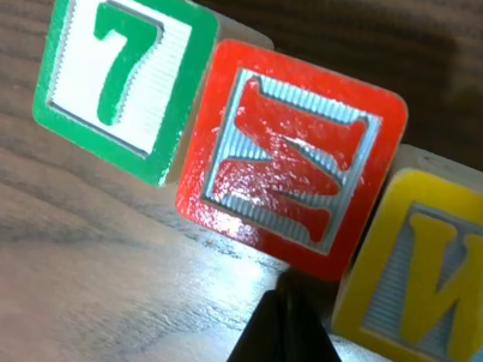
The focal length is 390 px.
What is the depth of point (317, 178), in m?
0.059
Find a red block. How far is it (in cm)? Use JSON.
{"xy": [289, 156], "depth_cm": 5.9}
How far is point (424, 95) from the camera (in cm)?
8.0
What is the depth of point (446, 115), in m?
0.080
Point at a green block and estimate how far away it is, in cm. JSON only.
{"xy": [121, 73], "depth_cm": 6.3}
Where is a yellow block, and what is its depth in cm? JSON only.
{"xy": [469, 283], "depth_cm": 5.5}
